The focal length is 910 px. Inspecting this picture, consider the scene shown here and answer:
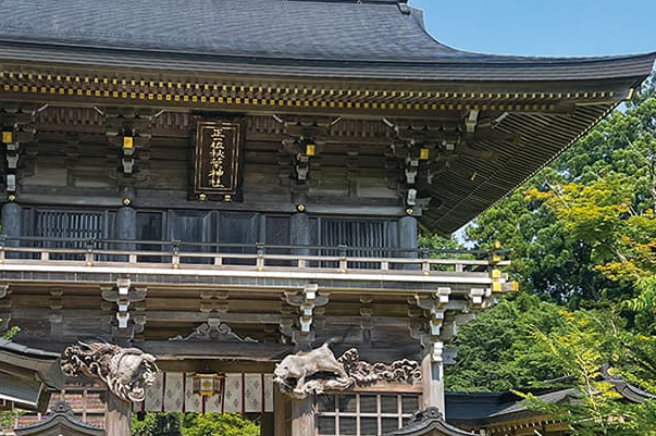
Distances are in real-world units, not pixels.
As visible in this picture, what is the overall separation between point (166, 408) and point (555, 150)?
386 inches

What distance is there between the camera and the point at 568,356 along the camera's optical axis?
15.4 meters

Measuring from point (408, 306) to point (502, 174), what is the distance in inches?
190

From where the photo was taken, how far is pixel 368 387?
57.2ft

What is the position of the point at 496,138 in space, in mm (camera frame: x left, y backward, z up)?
(-3388, -18918, 1597)

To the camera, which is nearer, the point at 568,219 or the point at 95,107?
the point at 95,107

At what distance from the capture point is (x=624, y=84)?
1701cm

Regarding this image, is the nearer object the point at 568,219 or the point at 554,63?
the point at 554,63

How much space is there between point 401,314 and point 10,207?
782cm

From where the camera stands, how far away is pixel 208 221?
17.7 m

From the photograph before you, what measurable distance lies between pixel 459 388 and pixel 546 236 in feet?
34.0

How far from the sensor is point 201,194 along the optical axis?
17.5m

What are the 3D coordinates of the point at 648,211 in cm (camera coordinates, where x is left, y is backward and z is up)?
(-867, -2565, 15)

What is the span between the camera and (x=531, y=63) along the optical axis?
1690 centimetres

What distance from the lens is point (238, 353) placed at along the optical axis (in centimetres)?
1723

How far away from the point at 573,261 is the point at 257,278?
108ft

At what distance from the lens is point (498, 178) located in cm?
2132

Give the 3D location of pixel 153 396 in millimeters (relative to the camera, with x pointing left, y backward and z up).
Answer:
(3587, -18402, -3677)

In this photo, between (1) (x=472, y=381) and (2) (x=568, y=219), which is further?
(1) (x=472, y=381)

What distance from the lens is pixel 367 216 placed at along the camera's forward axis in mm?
18419

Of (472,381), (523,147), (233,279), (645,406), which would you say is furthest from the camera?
(472,381)

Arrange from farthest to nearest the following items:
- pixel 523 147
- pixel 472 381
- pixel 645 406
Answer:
1. pixel 472 381
2. pixel 523 147
3. pixel 645 406

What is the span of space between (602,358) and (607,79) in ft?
16.4
